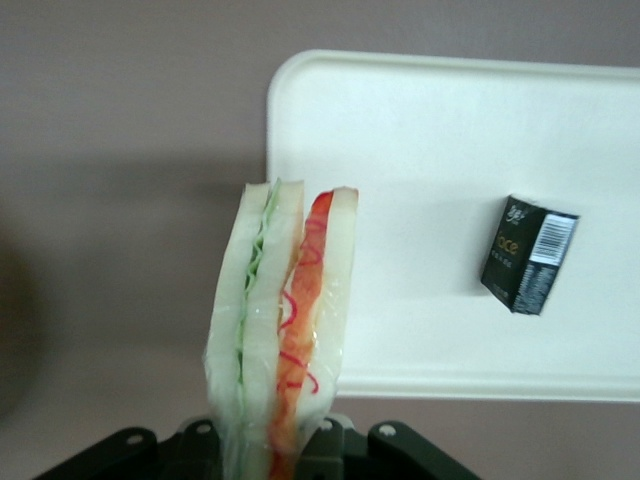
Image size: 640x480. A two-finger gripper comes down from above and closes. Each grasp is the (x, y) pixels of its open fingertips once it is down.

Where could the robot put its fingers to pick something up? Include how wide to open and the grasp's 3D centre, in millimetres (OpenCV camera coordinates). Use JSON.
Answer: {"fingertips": [[501, 305], [541, 194]], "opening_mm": 87, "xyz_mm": [147, 5, 286]}

